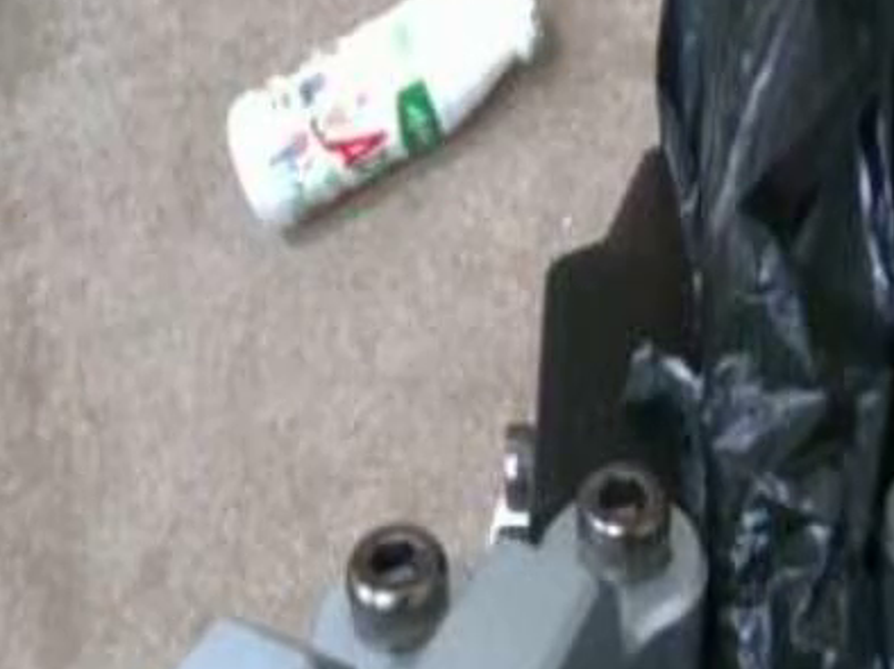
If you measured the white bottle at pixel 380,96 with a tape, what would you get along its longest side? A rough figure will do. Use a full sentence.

The actual length of the white bottle at pixel 380,96 is close to 15 centimetres.

